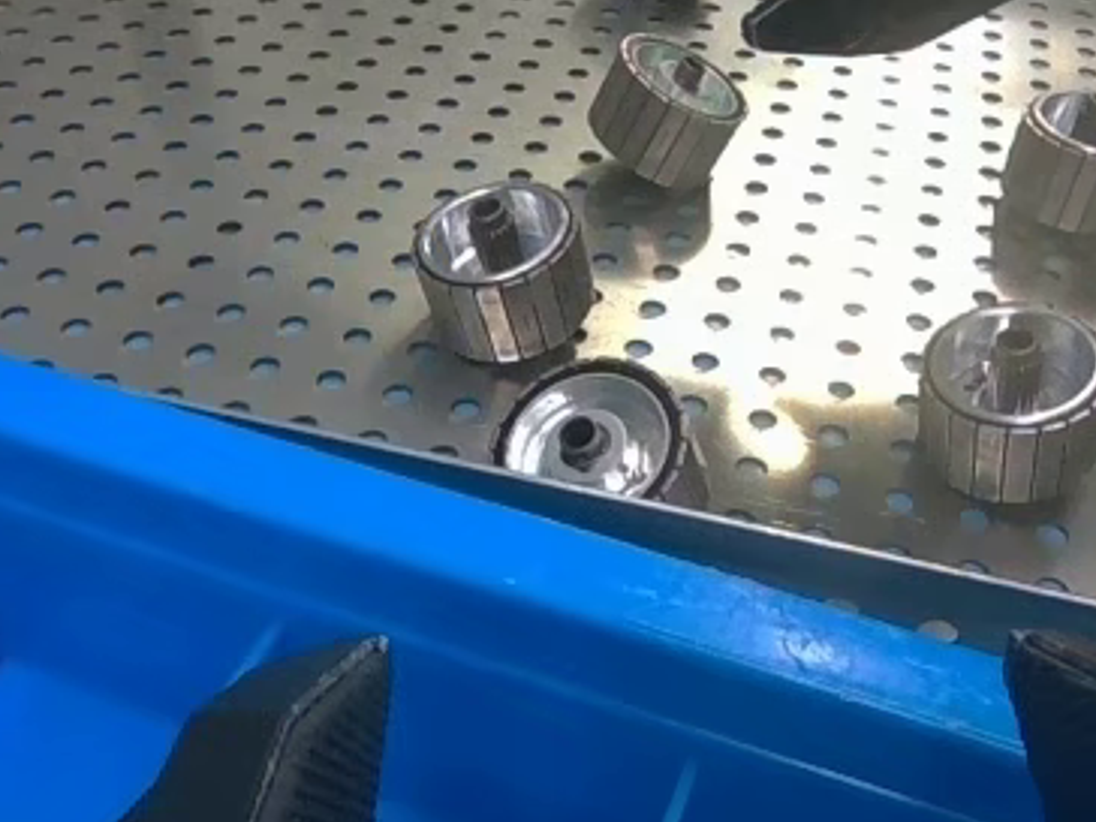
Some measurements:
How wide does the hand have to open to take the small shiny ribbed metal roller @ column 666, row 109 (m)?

0.035 meters

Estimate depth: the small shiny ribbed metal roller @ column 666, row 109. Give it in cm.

30.1 centimeters

